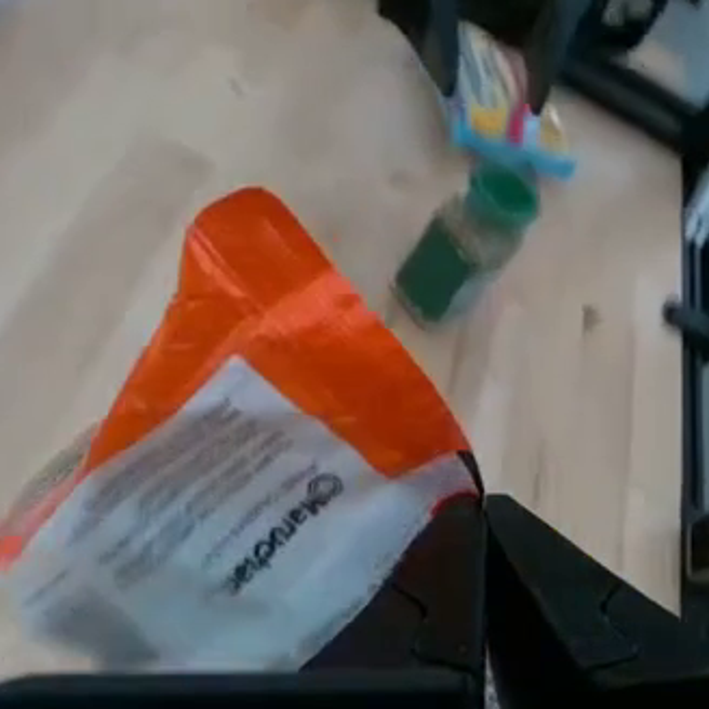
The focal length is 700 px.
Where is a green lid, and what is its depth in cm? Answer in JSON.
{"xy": [500, 202], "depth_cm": 38.5}
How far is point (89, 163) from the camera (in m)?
0.409
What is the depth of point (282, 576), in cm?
11.8
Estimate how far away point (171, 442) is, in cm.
11.7
